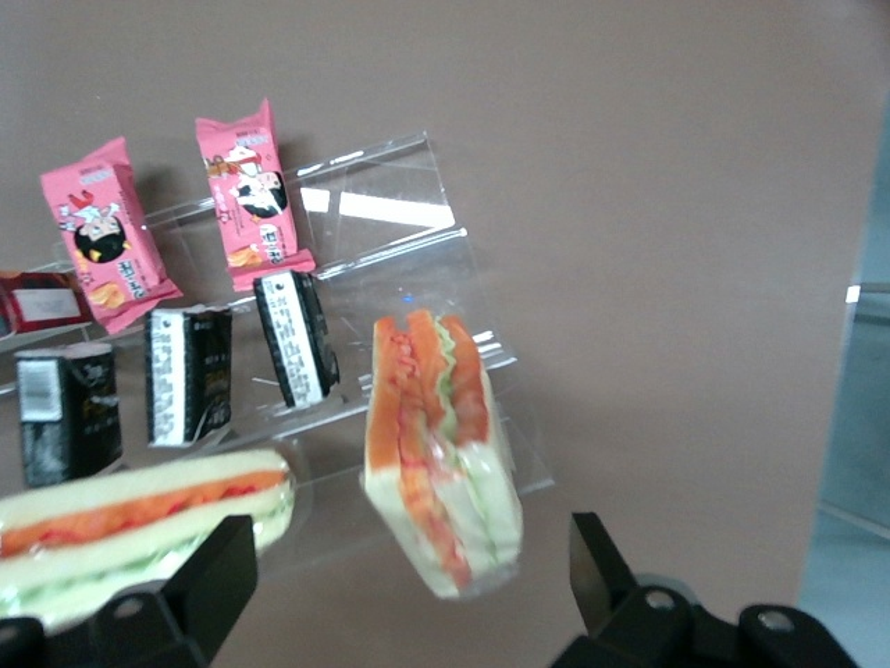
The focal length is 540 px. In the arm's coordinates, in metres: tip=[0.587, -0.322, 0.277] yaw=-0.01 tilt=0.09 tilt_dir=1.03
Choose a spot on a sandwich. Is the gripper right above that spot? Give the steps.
Sandwich: at (437, 480)
Spot straight below the gripper: (419, 483)
Offset right in the picture ~ 0.007 m
Offset up in the picture ~ 0.001 m
Picture right, in the arm's axes = (cos(yaw), sin(yaw)) = (cos(-0.01), sin(-0.01)) = (1.000, -0.010)
Picture up, in the arm's axes = (-sin(yaw), cos(yaw)) = (0.010, 1.000)
Move = offset right * picture right + offset up * picture up = 0.007 * (1.000, -0.010) + 0.001 * (0.010, 1.000) = (0.007, 0.001) m
New position = tip + move = (0.587, -0.322) + (0.007, 0.001) = (0.594, -0.321) m
Length of the move = sqrt(0.007**2 + 0.001**2) = 0.007 m
Lined up (within 0.02 m)? 0.007 < 0.02, so yes
